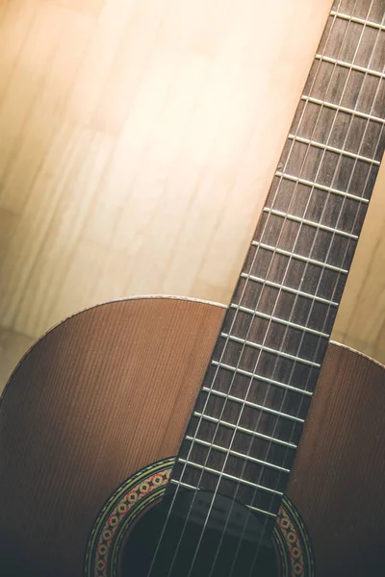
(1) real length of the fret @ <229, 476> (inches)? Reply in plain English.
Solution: Measured end to end, the fret @ <229, 476> is approximately 2.4 inches.
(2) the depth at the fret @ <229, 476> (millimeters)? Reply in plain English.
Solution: From the viewpoint of this photo, the fret @ <229, 476> is 492 millimeters away.
